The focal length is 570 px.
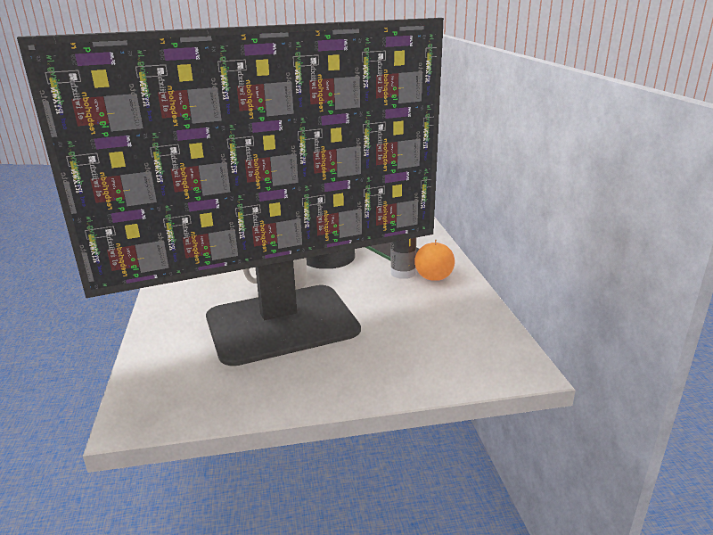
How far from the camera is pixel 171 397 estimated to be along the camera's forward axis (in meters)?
0.753

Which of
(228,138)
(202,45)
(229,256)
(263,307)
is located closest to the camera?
(202,45)

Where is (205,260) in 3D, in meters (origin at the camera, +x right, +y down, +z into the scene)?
(-0.215, -0.010, 0.812)

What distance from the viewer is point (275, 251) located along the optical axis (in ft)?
2.780

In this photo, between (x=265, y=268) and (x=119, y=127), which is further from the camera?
(x=265, y=268)

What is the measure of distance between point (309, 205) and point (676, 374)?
55.3cm

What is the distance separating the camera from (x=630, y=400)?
33.98 inches

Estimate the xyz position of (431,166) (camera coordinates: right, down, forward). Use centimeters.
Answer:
(11.7, -15.7, 88.7)

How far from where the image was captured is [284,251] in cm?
85.3

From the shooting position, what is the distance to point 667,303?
2.496 ft

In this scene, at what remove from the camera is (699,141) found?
0.680 metres

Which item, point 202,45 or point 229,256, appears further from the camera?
point 229,256

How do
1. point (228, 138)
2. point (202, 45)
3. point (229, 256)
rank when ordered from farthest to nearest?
point (229, 256) > point (228, 138) > point (202, 45)

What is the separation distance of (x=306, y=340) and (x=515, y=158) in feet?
2.023

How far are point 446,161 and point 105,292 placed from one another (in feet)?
3.564

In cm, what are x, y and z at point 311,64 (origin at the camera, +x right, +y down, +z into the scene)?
(-6.0, -26.8, 75.4)

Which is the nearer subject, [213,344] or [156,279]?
[156,279]

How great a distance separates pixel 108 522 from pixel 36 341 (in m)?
0.940

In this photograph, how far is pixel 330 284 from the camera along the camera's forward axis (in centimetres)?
102.4

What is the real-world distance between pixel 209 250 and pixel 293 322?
178 mm

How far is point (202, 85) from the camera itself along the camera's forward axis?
2.343ft

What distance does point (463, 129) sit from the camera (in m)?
1.463

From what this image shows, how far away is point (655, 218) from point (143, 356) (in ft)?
2.445
